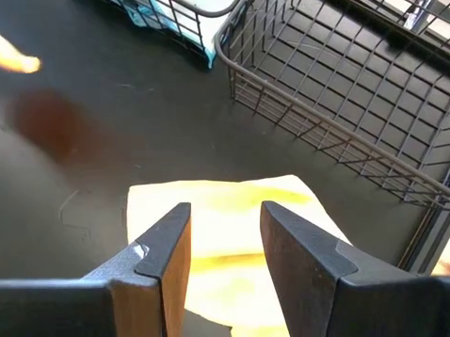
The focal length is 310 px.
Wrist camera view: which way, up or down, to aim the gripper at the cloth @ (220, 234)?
down

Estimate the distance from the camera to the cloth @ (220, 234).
31.5 centimetres

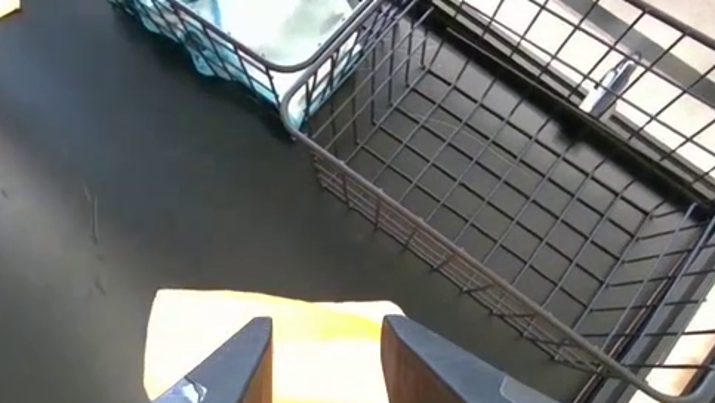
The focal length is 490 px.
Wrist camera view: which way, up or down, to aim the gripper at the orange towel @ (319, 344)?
down

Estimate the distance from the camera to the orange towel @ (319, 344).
35.7 centimetres

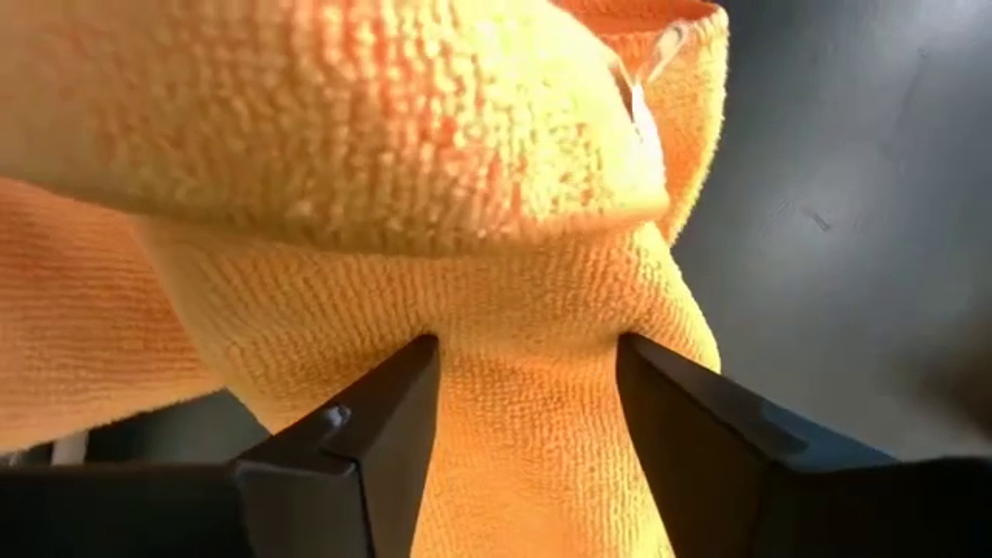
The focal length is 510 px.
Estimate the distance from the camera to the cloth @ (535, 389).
11.2 centimetres

